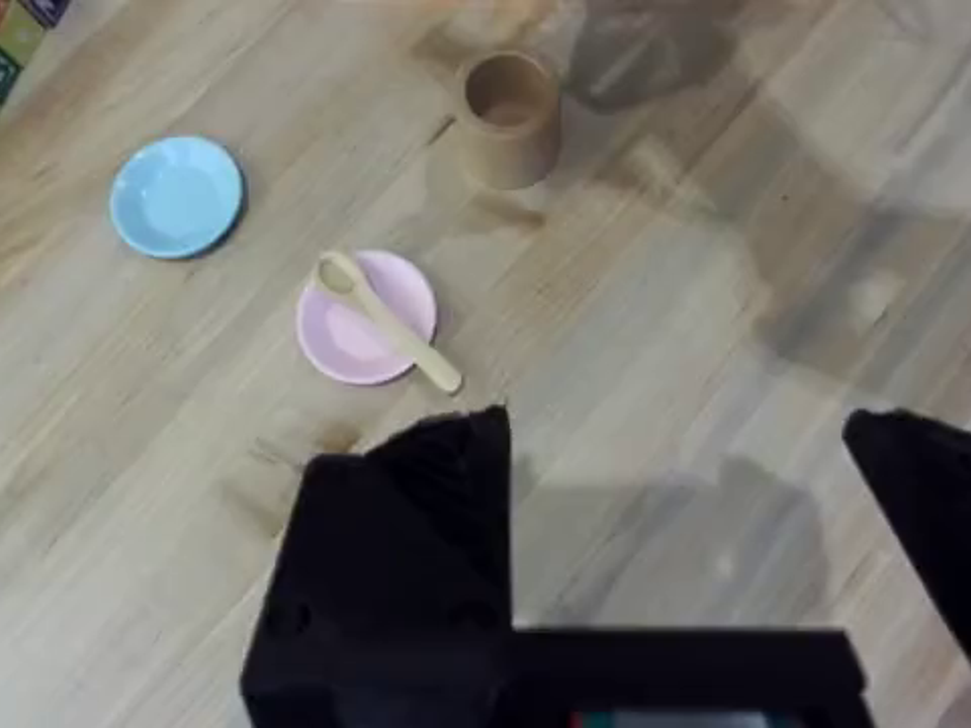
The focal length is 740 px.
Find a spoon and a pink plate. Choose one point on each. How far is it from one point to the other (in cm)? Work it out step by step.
Spoon: at (340, 276), depth ≈ 42.0 cm
Pink plate: at (348, 352), depth ≈ 41.8 cm
Difference in the image plane ≈ 4.4 cm
Depth difference = 42.0 - 41.8 = 0.2 cm
Distance = √(difference in the image plane² + depth difference²) = √(4.4² + 0.2²) = 4.4 cm
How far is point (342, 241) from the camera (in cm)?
44.0
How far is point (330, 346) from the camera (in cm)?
41.8
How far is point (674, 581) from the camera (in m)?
0.387
